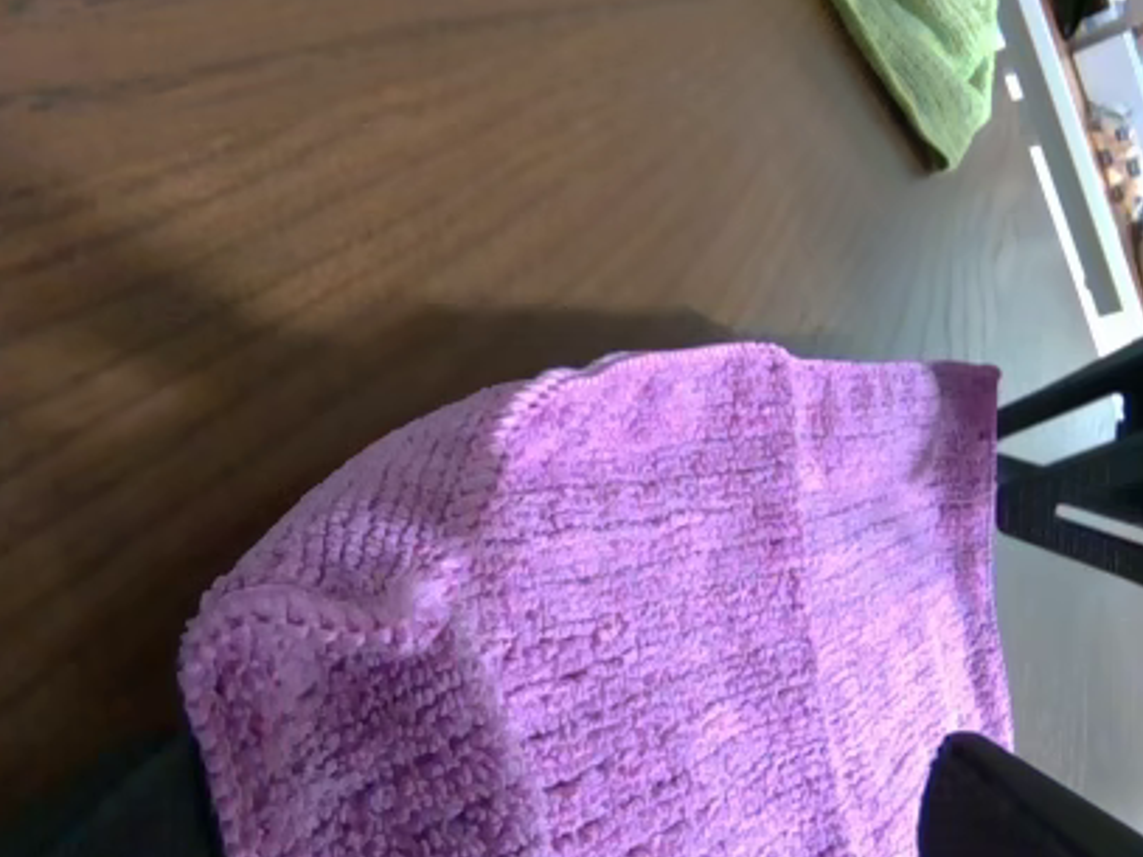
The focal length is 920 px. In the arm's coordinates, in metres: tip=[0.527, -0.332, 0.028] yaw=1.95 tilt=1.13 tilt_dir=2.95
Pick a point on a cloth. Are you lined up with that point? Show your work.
Cloth: at (588, 661)
Spot straight below the gripper: (451, 778)
Offset right in the image ≈ 0.043 m
Offset up in the image ≈ 0.022 m
Image right, in the arm's axes = (cos(yaw), sin(yaw)) = (cos(1.95), sin(1.95)) = (-0.370, 0.929)
Image up, in the arm's axes = (-sin(yaw), cos(yaw)) = (-0.929, -0.370)
Move = offset right × image right + offset up × image up = 0.043 × (-0.370, 0.929) + 0.022 × (-0.929, -0.370) = (-0.036, 0.032) m
Goal = tip + move = (0.527, -0.332) + (-0.036, 0.032) = (0.491, -0.300) m
Length of the move = √((-0.036)² + 0.032²) = 0.048 m
Lined up (within 0.02 m)? 0.048 ≥ 0.02, so no
